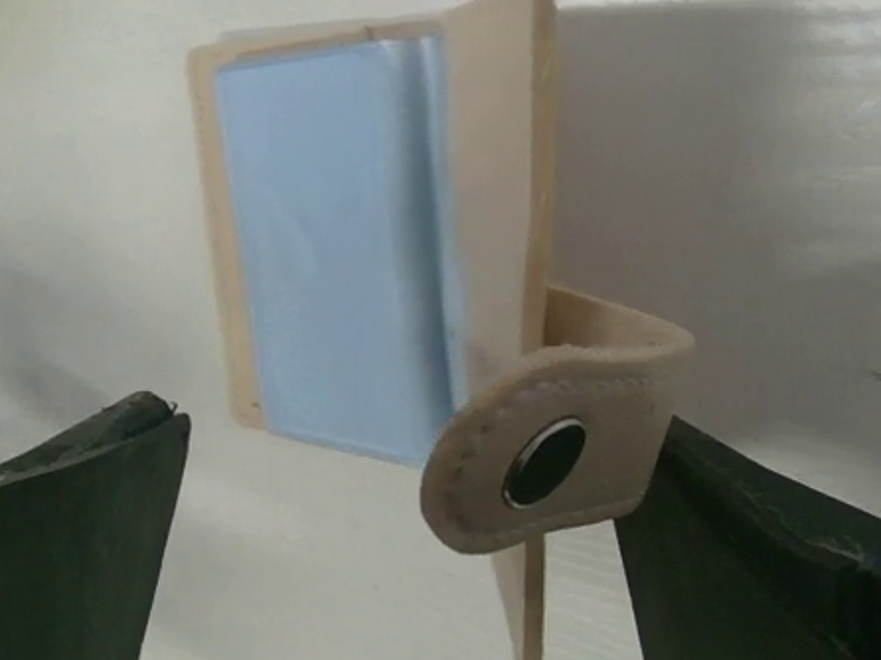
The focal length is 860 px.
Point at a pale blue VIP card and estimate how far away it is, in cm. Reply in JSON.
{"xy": [332, 113], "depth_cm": 20.8}
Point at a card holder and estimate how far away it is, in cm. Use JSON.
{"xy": [413, 352], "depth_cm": 21.1}
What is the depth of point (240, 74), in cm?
22.4
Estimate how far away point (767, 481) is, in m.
0.101
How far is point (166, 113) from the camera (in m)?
0.246
